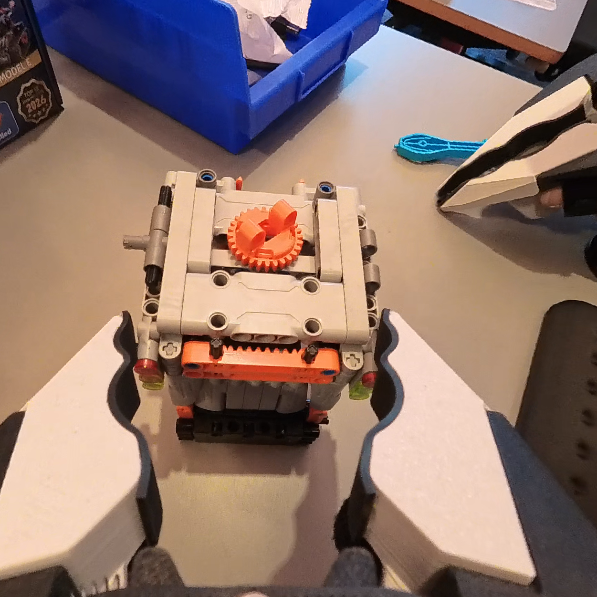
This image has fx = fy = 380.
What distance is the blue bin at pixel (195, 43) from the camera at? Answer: roughly 0.267 m
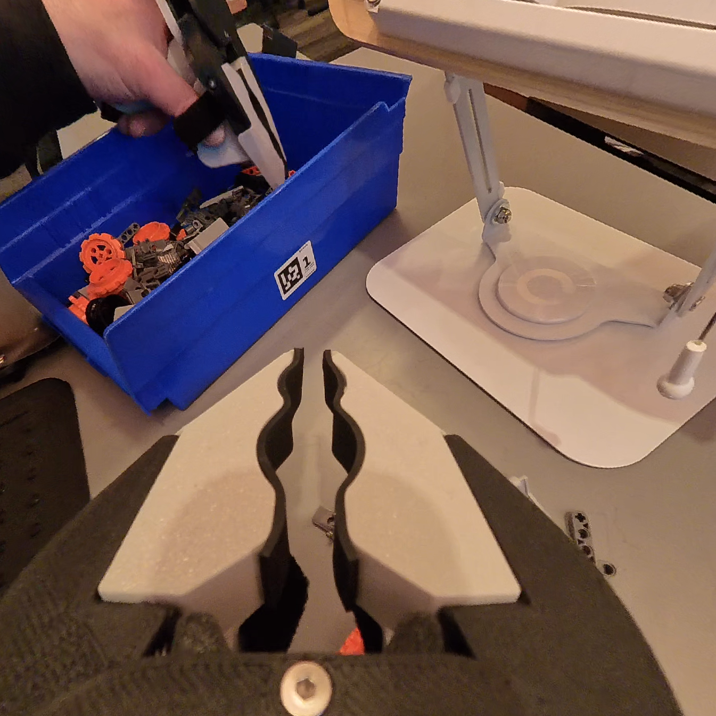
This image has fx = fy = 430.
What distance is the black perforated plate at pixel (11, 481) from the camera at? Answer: roughly 0.263 m
